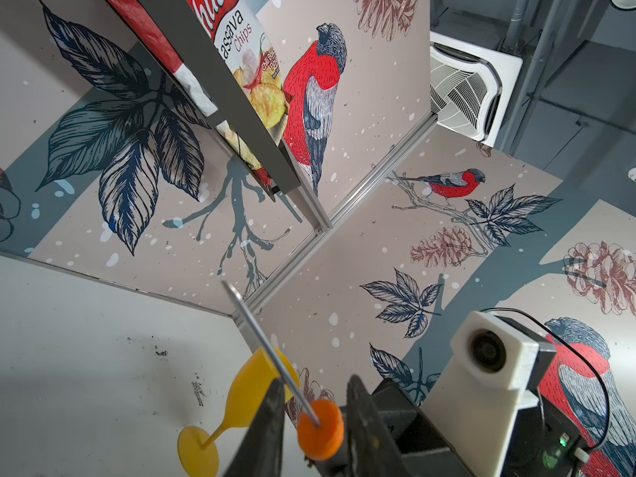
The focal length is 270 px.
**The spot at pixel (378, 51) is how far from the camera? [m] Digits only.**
0.663

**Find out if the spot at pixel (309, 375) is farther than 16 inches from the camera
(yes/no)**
Yes.

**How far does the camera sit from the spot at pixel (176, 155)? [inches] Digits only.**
19.5

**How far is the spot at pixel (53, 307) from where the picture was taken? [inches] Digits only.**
14.7

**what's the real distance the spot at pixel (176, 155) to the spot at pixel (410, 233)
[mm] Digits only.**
650

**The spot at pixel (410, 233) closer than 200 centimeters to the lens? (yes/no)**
Yes.

